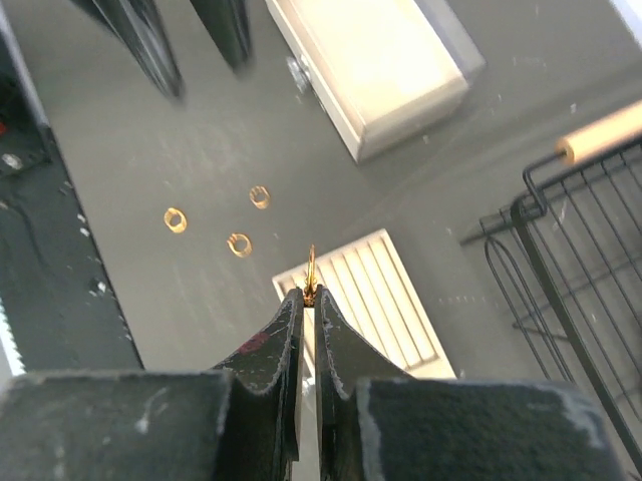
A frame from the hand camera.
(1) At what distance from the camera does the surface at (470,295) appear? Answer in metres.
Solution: 0.44 m
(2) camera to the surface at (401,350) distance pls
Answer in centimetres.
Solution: 42 cm
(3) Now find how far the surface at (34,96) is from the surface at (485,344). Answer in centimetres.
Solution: 61 cm
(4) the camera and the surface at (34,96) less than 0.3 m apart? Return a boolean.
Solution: False
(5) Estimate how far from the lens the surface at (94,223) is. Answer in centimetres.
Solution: 45 cm
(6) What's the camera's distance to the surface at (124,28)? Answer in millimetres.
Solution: 129 mm
